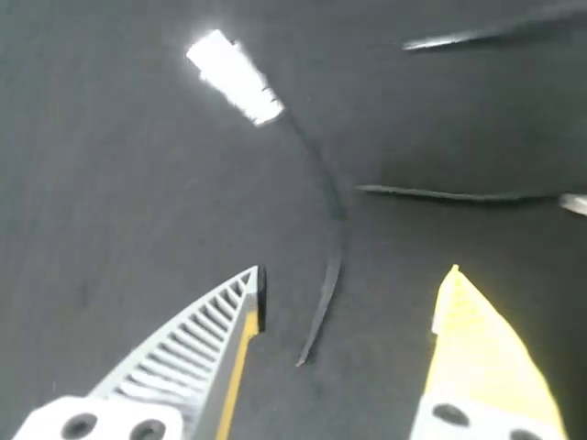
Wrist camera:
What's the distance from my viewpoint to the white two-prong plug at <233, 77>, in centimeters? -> 21.6 cm.
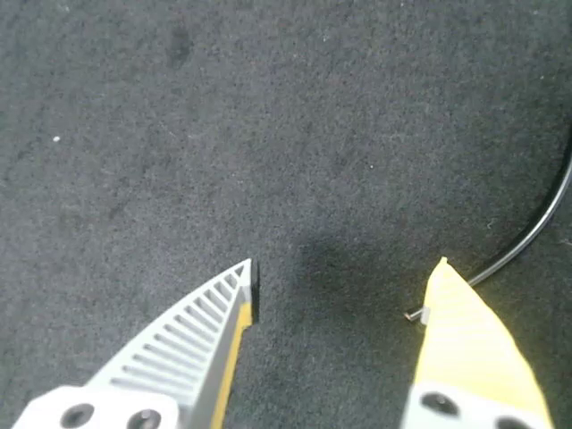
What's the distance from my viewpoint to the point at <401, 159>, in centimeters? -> 14.1 cm.
